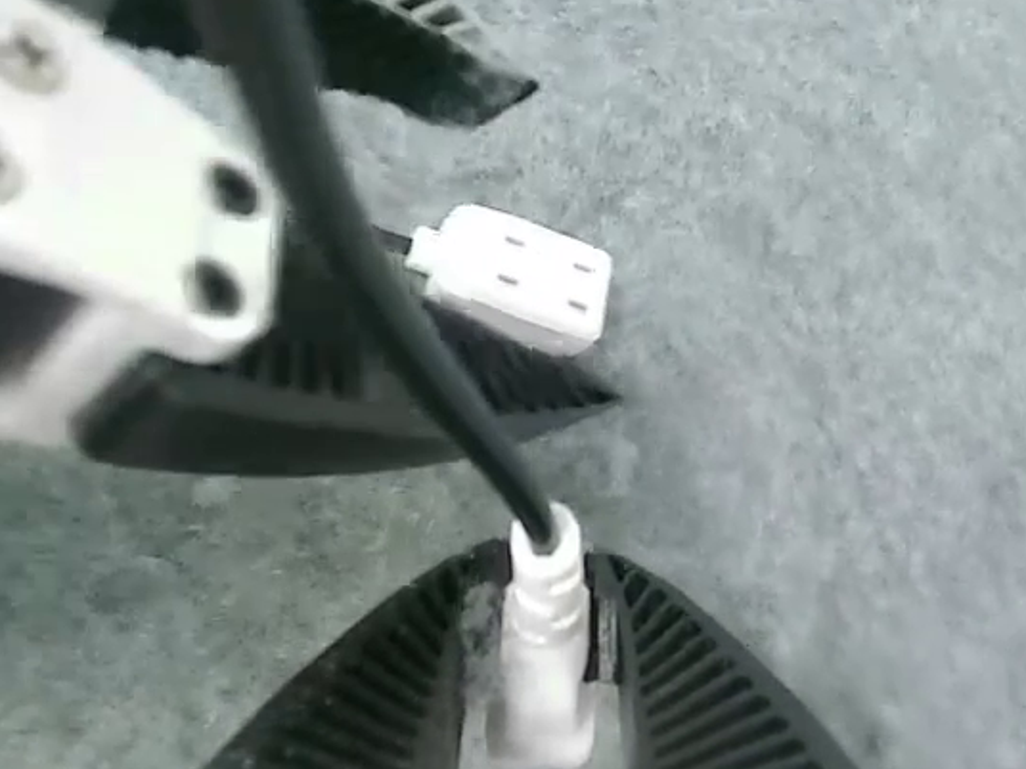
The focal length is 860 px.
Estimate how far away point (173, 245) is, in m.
0.067
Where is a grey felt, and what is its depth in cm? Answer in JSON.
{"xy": [896, 203], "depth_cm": 31.4}
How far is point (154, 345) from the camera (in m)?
0.071
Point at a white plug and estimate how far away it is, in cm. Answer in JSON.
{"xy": [527, 280], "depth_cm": 23.9}
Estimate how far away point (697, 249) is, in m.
0.286
